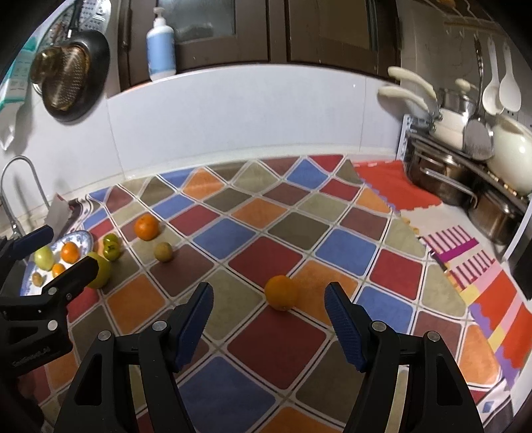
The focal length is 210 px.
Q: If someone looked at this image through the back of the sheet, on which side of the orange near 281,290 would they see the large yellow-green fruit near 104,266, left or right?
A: right
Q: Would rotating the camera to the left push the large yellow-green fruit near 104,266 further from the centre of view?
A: no
